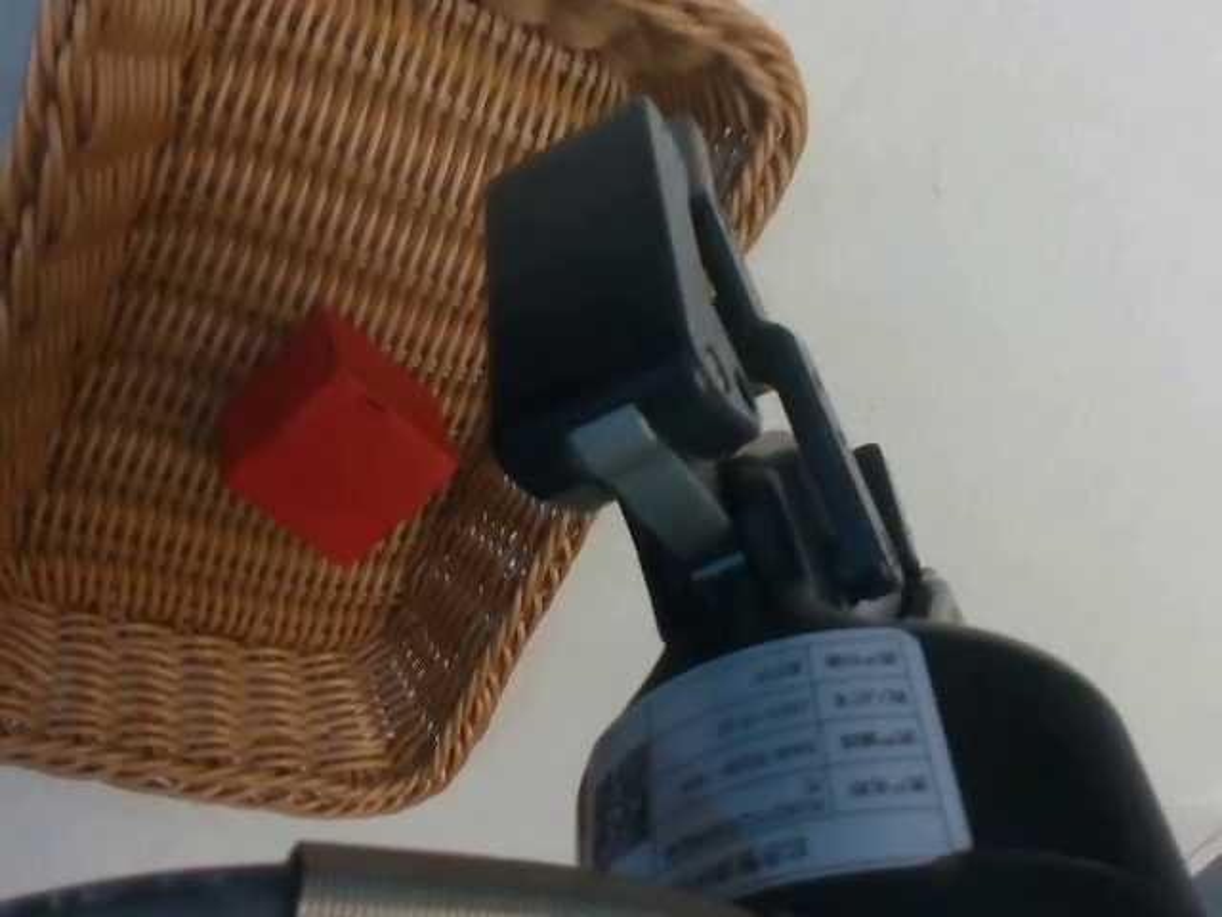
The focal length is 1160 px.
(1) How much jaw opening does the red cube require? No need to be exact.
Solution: 68 mm.
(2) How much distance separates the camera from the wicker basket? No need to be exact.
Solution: 407 mm.
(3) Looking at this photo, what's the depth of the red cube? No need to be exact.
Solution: 343 mm.
